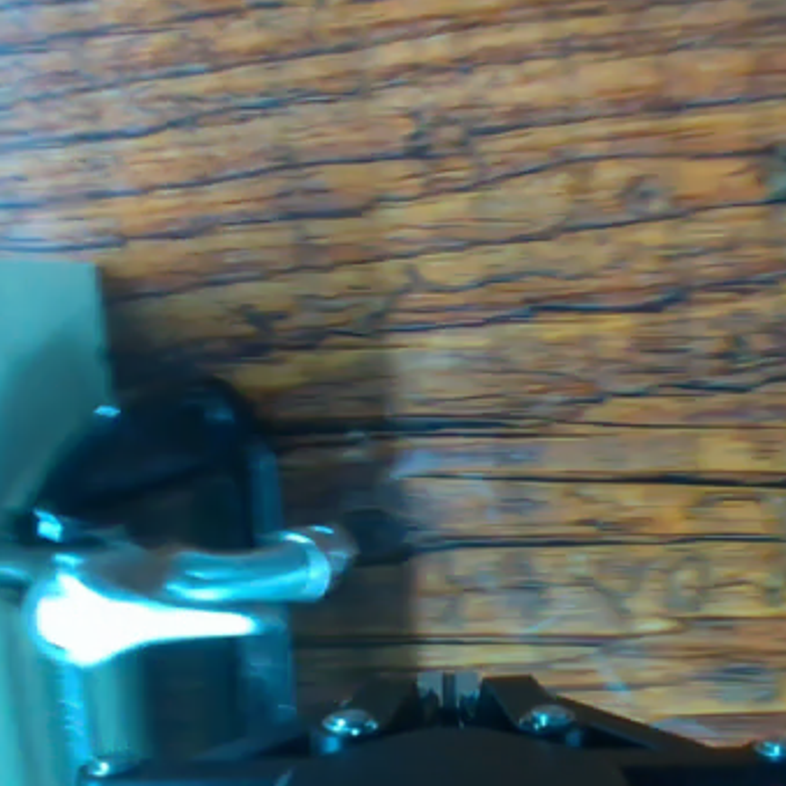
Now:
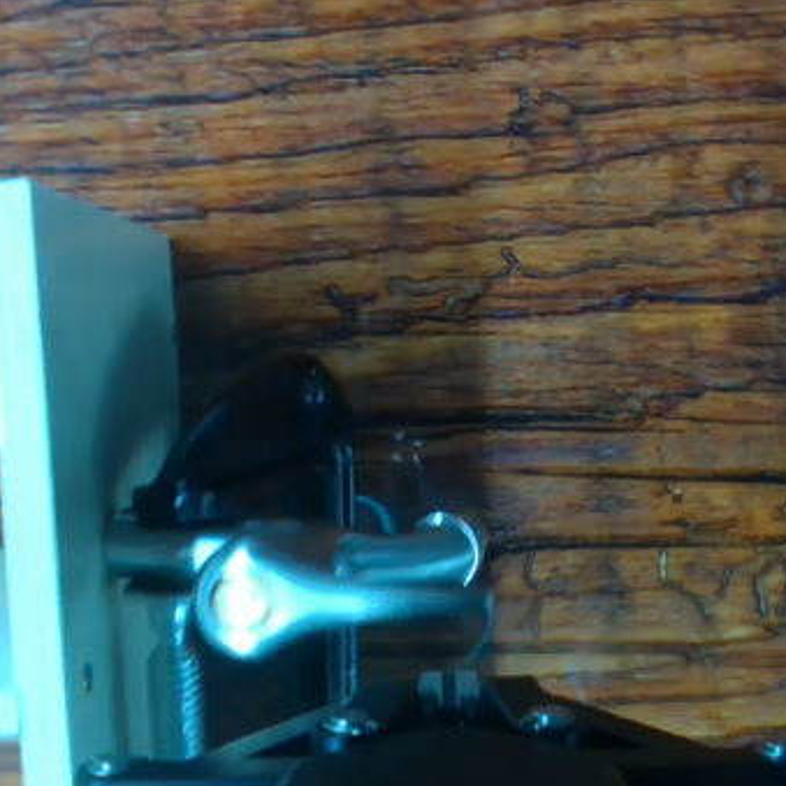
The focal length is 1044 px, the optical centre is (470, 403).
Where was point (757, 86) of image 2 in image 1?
[648, 102]
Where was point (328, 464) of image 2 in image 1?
[236, 475]
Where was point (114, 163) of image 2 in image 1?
[41, 197]
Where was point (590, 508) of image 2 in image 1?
[502, 509]
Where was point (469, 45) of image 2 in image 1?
[365, 73]
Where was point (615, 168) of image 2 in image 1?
[512, 185]
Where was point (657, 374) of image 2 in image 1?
[562, 381]
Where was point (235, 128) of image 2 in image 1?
[148, 161]
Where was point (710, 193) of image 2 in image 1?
[606, 207]
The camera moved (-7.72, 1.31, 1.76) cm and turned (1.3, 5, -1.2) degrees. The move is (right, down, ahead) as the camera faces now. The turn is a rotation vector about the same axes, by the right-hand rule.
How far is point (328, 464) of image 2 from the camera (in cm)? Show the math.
In image 1: (236, 475)
Lens distortion: small
Corrected for the turn = (236, 475) rotated by (-1.3, -5, 1.2) degrees = (136, 495)
Parallax in x = 136 − 328 = -192 px
Pixels from centre = 136 − 470 = -334 px
Depth = (focal length × move right − pixels from centre × move ahead) ÷ parallax = (1044 × (-7.72) − (-334) × 1.76) ÷ (-192) = (-8059.68 − (-587.84)) ÷ (-192) = -7471.84 ÷ (-192) = 38.9 cm
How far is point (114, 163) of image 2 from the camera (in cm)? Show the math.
In image 1: (41, 197)
Lens distortion: small
Corrected for the turn = (41, 197) rotated by (-1.3, -5, 1.2) degrees = (-63, 203)
Parallax in x = -63 − 114 = -177 px
Pixels from centre = -63 − 470 = -533 px
Depth = (focal length × move right − pixels from centre × move ahead) ÷ parallax = (1044 × (-7.72) − (-533) × 1.76) ÷ (-177) = (-8059.68 − (-938.08)) ÷ (-177) = -7121.6 ÷ (-177) = 40.2 cm
